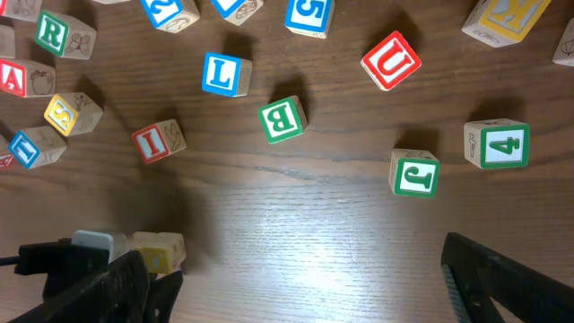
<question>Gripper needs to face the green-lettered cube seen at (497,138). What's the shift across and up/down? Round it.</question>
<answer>right by 0.15 m, up by 0.00 m</answer>
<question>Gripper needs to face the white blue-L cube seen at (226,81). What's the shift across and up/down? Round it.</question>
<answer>left by 0.05 m, up by 0.03 m</answer>
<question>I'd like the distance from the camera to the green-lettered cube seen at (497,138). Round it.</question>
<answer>0.20 m</answer>
